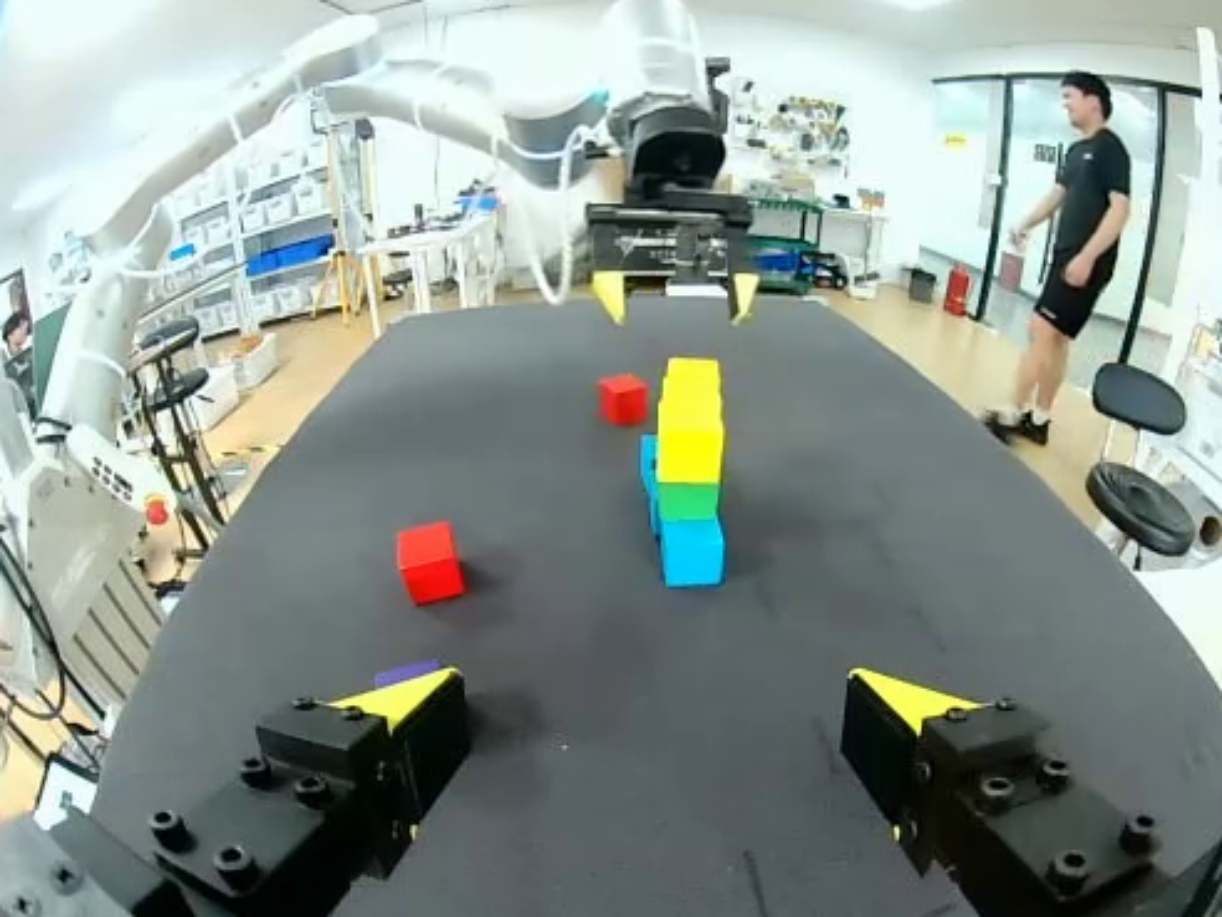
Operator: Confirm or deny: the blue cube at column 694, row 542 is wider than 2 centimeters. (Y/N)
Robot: Y
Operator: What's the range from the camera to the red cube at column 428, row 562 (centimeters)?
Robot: 24.6 centimeters
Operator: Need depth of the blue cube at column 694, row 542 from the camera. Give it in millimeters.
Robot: 270 millimeters
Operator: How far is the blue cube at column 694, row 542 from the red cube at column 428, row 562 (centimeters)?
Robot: 13.8 centimeters
